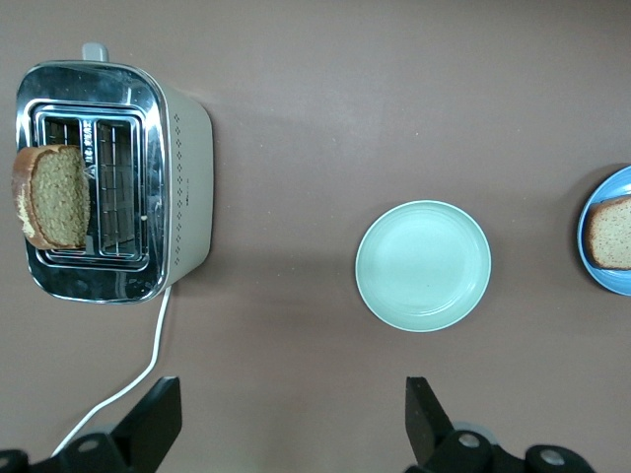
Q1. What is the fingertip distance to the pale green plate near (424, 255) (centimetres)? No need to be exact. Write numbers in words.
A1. forty-five centimetres

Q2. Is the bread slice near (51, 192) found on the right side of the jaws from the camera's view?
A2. no

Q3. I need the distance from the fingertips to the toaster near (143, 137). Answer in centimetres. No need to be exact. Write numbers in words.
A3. thirty-two centimetres

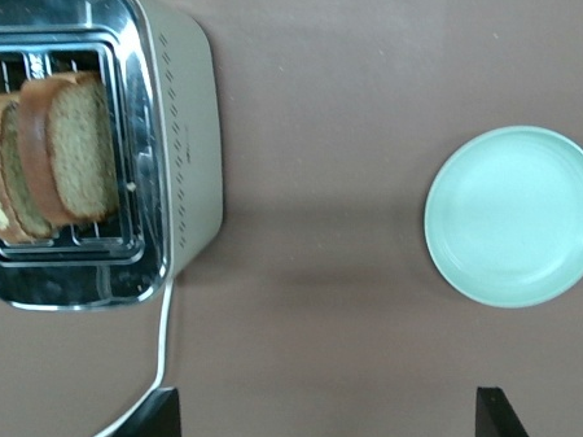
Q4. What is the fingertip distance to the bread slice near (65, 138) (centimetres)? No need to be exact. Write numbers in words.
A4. twenty-eight centimetres

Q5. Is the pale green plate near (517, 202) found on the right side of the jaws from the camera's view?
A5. yes

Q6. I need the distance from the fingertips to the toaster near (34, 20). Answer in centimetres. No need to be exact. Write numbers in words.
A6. thirty-three centimetres

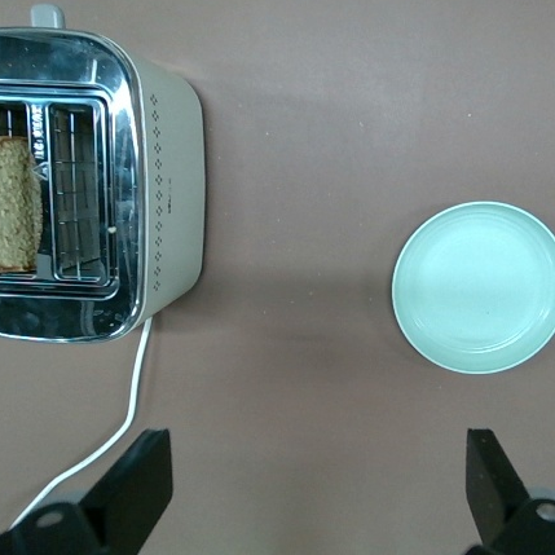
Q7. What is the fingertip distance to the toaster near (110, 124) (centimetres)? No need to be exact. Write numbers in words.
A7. thirty-two centimetres

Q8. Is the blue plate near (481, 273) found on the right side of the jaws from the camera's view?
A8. yes

